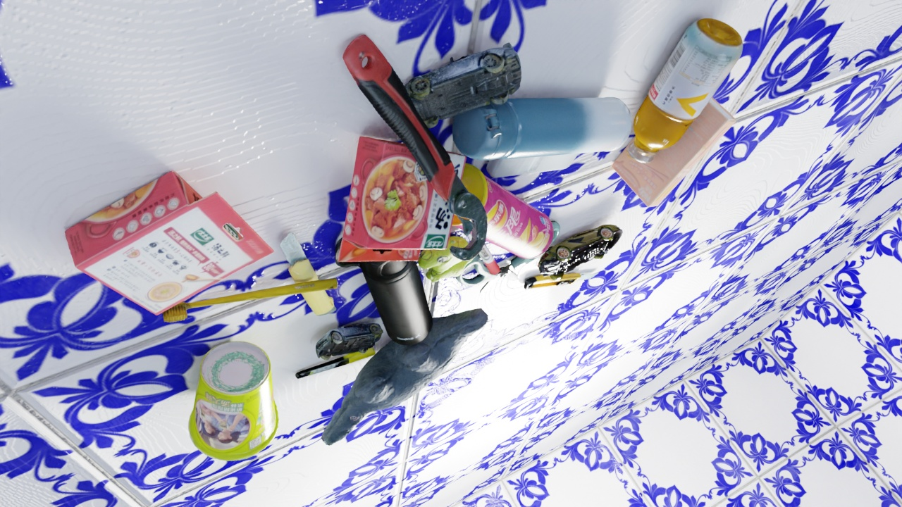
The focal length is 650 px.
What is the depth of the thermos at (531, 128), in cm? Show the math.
Edges: (452, 132), (632, 120)
Actual size across the view ≈ 19.6 cm
Size in pixels = √((632 − 452)² + (132 − 120)²) = 180 px
Depth = focal length × actual size / size in pixels = 650 × 19.6 / 180 = 70.8 cm
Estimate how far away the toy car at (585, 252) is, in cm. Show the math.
Edges: (538, 267), (622, 230)
Actual size across the view ≈ 15.0 cm
Size in pixels = √((622 − 538)² + (267 − 230)²) = 92 px
Depth = focal length × actual size / size in pixels = 650 × 15.0 / 92 = 106.0 cm
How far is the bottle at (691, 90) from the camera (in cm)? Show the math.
Edges: (726, 23), (636, 160)
Actual size across the view ≈ 20.0 cm
Size in pixels = √((726 − 636)² + (160 − 23)²) = 164 px
Depth = focal length × actual size / size in pixels = 650 × 20.0 / 164 = 79.3 cm
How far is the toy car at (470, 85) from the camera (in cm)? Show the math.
Edges: (411, 102), (520, 65)
Actual size across the view ≈ 10.7 cm
Size in pixels = √((520 − 411)² + (102 − 65)²) = 115 px
Depth = focal length × actual size / size in pixels = 650 × 10.7 / 115 = 60.5 cm
